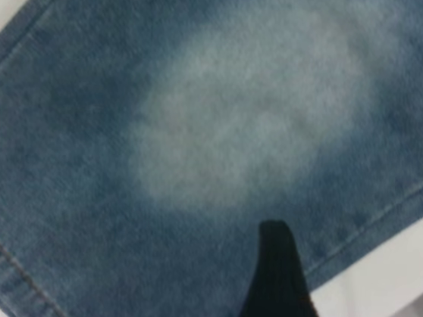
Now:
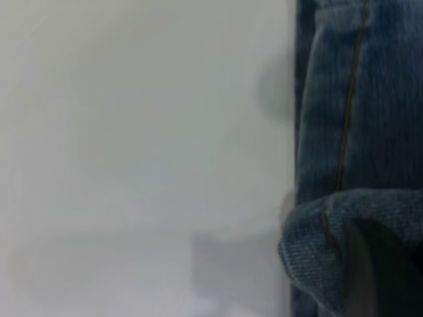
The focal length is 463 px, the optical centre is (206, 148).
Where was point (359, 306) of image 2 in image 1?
on the gripper
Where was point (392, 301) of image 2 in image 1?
on the gripper
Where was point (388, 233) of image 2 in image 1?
on the gripper
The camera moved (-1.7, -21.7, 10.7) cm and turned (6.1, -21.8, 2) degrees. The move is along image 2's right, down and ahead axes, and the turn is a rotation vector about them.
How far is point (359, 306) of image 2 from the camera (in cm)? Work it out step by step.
Match in image 1: it moves with the camera, so can't triangulate
Estimated depth: about 11.1 cm
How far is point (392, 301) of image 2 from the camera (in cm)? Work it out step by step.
Match in image 1: it moves with the camera, so can't triangulate
Estimated depth: about 8.7 cm
